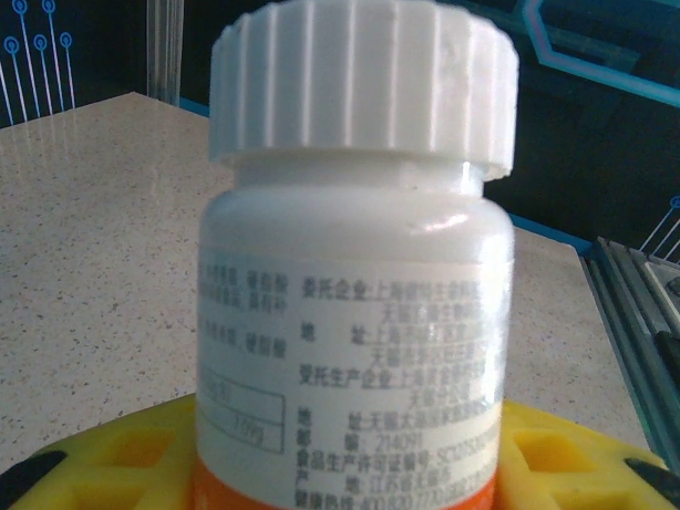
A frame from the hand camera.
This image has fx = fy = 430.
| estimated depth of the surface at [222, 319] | 0.06 m |
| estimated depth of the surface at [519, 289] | 0.48 m |
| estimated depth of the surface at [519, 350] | 0.39 m |
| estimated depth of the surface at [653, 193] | 0.59 m |
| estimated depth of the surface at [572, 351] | 0.41 m |
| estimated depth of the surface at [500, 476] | 0.06 m |
